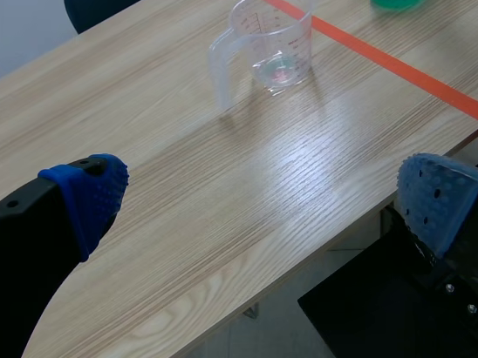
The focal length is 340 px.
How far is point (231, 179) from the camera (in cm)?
35.3
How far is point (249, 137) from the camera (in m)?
0.380
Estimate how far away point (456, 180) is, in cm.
8.3
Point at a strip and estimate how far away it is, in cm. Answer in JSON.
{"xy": [437, 88], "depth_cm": 35.5}
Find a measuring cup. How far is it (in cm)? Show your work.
Location: (272, 37)
Opposite edges: (209, 61), (310, 27)
Span in the image = √((310 − 209)² + (61 − 27)²) = 107 px
Physical span ≈ 11.3 cm
Distance from the camera = focal length × physical span ÷ span in the image = 340 × 11.3 ÷ 107 = 35.9 cm
